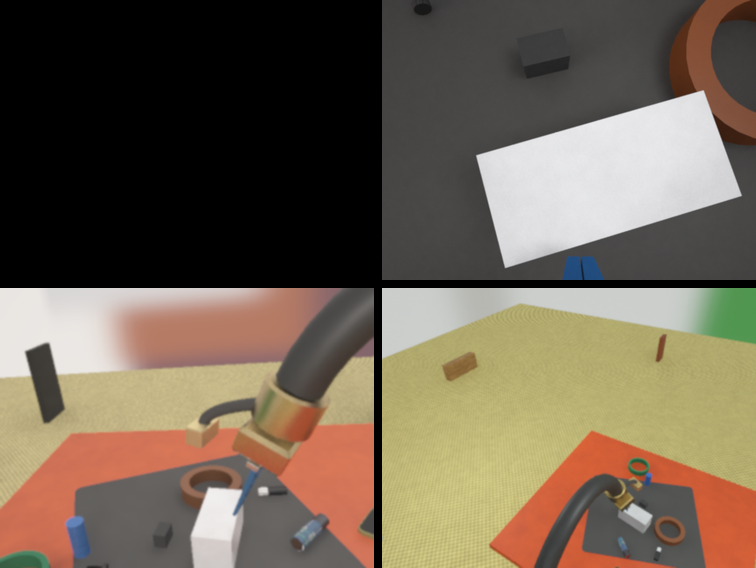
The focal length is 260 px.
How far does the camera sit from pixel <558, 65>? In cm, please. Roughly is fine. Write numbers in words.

seventeen centimetres

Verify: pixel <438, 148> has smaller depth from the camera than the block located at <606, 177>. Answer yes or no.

no

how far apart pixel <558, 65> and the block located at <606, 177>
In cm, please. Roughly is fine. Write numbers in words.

nine centimetres

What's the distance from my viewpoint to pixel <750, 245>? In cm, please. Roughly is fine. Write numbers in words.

seventeen centimetres

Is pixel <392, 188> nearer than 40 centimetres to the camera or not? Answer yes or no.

yes

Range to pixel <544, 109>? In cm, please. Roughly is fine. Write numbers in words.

eighteen centimetres

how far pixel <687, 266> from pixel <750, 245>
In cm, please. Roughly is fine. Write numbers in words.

four centimetres

